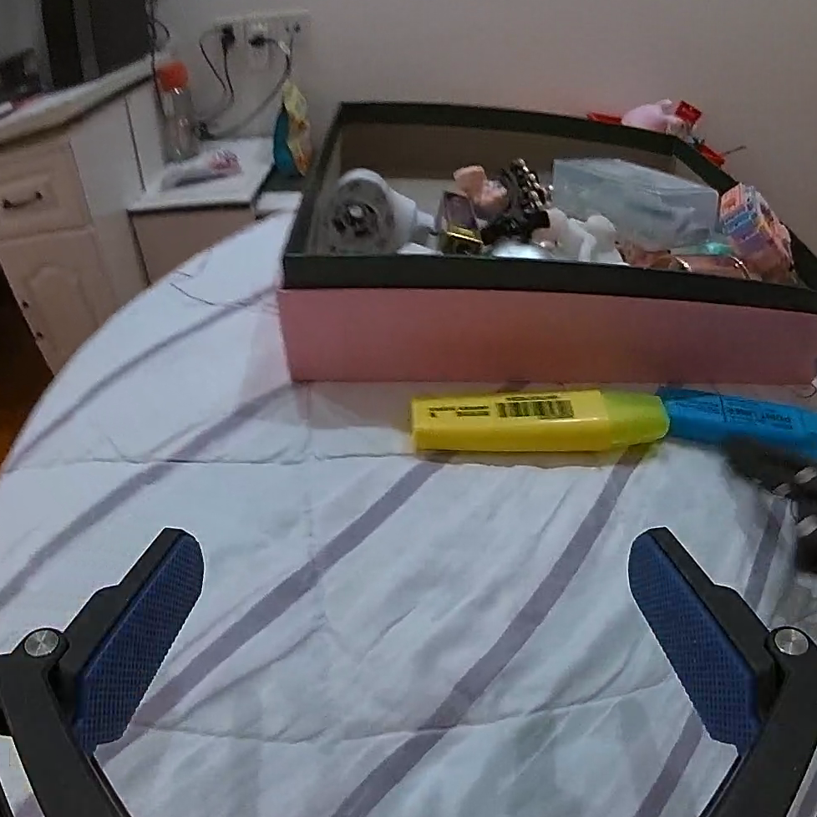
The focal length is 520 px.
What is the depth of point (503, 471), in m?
0.18
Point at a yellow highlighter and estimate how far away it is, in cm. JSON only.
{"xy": [509, 419], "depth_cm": 18.4}
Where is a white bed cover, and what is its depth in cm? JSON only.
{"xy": [416, 698], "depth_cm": 12.2}
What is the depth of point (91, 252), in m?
0.86
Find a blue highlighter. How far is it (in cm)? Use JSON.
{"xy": [699, 416], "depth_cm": 18.9}
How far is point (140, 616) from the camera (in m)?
0.08
